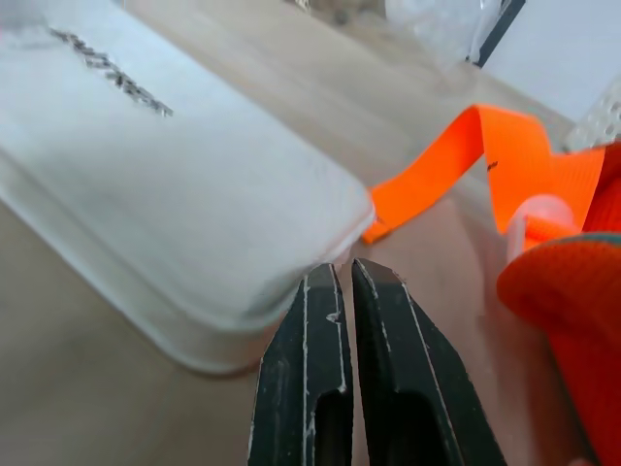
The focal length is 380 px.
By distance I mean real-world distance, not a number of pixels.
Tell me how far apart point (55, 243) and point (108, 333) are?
32 mm

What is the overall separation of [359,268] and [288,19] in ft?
1.159

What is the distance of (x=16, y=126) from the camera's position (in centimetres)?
10.8

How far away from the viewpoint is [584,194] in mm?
158

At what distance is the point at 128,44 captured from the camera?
0.482 feet

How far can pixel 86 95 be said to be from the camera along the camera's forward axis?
0.393 ft

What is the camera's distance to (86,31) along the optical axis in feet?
0.469

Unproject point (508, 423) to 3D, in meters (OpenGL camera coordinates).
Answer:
(0.065, -0.061, -0.121)

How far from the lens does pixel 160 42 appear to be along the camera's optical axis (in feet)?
0.516

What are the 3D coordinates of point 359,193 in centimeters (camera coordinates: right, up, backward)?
(1.9, 1.4, -13.7)

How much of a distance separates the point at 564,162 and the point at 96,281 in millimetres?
188

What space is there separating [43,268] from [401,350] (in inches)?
3.82

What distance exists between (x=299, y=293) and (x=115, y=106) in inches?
3.55

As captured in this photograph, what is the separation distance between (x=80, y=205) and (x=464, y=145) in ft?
0.564

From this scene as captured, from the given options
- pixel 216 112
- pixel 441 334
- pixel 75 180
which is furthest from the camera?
pixel 216 112

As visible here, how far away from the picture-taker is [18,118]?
109 mm

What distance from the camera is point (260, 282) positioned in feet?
0.306

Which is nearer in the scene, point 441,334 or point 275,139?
point 441,334

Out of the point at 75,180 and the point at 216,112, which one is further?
the point at 216,112

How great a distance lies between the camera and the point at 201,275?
8.9cm

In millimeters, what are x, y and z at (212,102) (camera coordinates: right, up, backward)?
(-34, 48, -140)

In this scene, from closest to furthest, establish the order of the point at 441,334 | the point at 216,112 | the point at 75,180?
the point at 441,334
the point at 75,180
the point at 216,112
